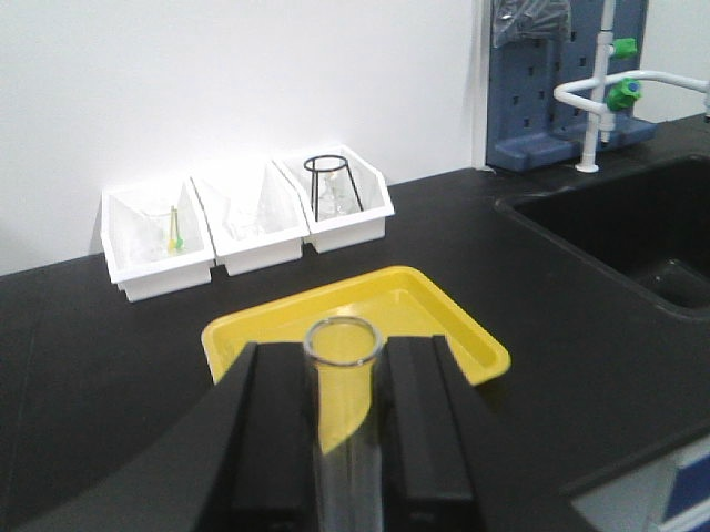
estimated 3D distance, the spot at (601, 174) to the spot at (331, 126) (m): 0.577
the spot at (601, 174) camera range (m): 1.156
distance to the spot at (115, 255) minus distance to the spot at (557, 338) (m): 0.128
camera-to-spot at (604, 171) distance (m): 1.166
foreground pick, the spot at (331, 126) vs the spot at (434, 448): spot at (434, 448)
